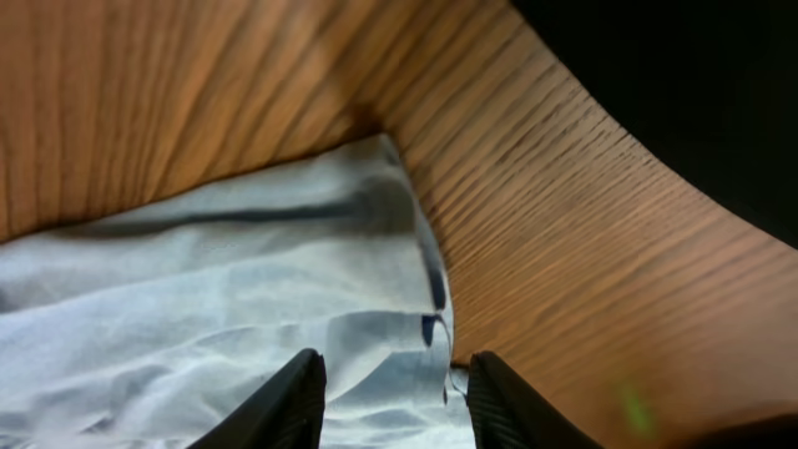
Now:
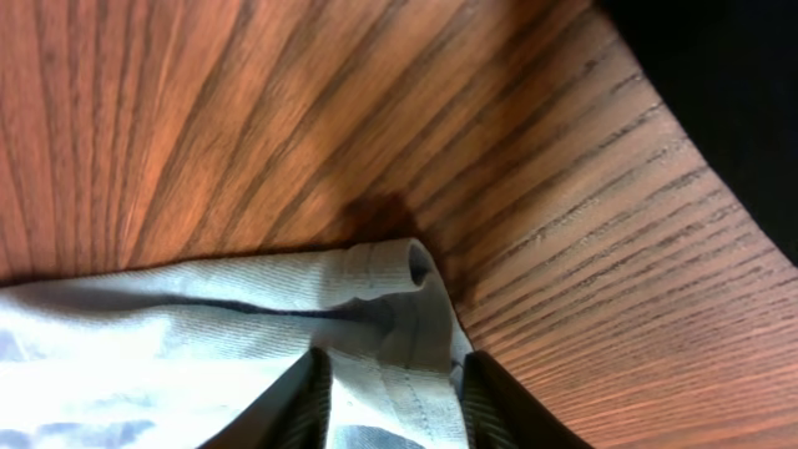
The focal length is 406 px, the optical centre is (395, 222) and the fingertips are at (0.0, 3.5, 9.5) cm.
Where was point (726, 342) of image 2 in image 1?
[598, 194]
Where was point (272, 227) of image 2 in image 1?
[279, 142]
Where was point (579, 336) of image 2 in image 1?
[504, 206]
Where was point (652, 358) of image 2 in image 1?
[556, 217]
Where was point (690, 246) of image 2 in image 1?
[561, 120]
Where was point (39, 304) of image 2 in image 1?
[75, 238]
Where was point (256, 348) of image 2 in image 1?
[269, 247]
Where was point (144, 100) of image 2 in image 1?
[186, 45]
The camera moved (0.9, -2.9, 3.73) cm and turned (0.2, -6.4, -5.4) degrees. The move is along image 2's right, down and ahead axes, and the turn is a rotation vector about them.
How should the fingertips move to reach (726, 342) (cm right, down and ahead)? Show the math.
Match in image 1: (598, 194)
Lens distortion: small
With the camera's turn undone = (598, 194) rotated by (-0.2, 6.4, 5.4) degrees = (660, 216)
Parallax in y = 216 - 342 = -126 px
Pixels from centre = 216 - 222 = -6 px
Depth = (focal length * move down - pixels from centre * move ahead) / parallax = (406 * (-2.9) - (-6) * 3.73) / (-126) = (-1177.4 - (-22.38)) / (-126) = -1155.02 / (-126) = 9.2 cm
Right of the camera = (x - centre x) * depth / focal length = (726 - 395) * 9.2 / 406 = 7.5 cm
Down from the camera = (y - centre y) * depth / focal length = (342 - 222) * 9.2 / 406 = 2.7 cm
From the fingertips = (right, down, depth) - fingertips = (7.5, 2.7, 9.2) - (0.0, 3.5, 9.5) = (7.5, -0.8, -0.3) cm
Between the fingers? no
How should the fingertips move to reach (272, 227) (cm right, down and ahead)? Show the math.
Match in image 1: (279, 142)
Lens distortion: small
With the camera's turn undone = (279, 142) rotated by (-0.2, 6.4, 5.4) degrees = (334, 137)
Parallax in y = 137 - 227 = -90 px
Pixels from centre = 137 - 222 = -85 px
Depth = (focal length * move down - pixels from centre * move ahead) / parallax = (406 * (-2.9) - (-85) * 3.73) / (-90) = (-1177.4 - (-317.05)) / (-90) = -860.35 / (-90) = 9.6 cm
Right of the camera = (x - centre x) * depth / focal length = (272 - 395) * 9.6 / 406 = -2.9 cm
Down from the camera = (y - centre y) * depth / focal length = (227 - 222) * 9.6 / 406 = 0.1 cm
From the fingertips = (right, down, depth) - fingertips = (-2.9, 0.1, 9.6) - (0.0, 3.5, 9.5) = (-2.9, -3.4, 0.1) cm
Between the fingers? no
